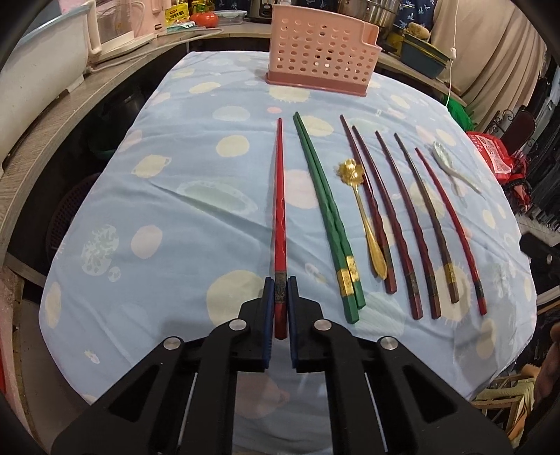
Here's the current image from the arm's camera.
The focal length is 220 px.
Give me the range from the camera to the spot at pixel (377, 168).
21.7cm
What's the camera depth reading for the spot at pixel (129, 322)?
11.5cm
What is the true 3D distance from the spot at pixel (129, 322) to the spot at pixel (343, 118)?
32.7cm
